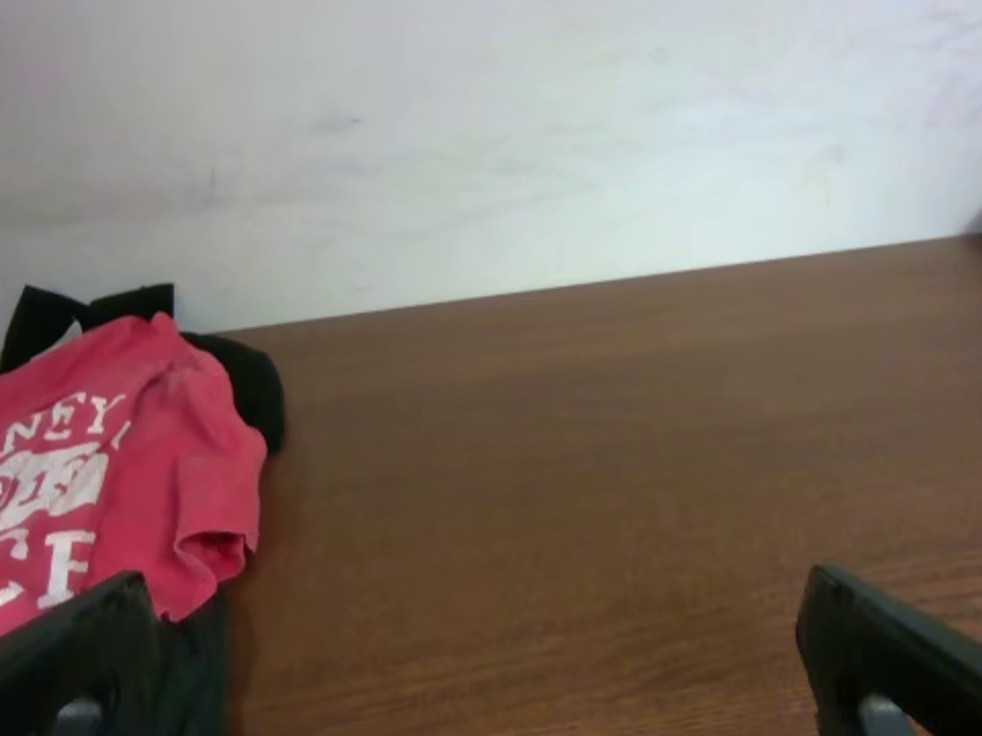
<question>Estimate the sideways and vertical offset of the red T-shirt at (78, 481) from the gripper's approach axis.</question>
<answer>left by 216 mm / down by 138 mm</answer>
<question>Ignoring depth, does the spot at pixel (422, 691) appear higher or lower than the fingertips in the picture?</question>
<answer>lower</answer>
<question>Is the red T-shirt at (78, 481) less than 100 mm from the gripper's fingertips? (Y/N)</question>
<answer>N</answer>
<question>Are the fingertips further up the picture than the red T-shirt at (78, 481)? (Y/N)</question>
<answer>N</answer>
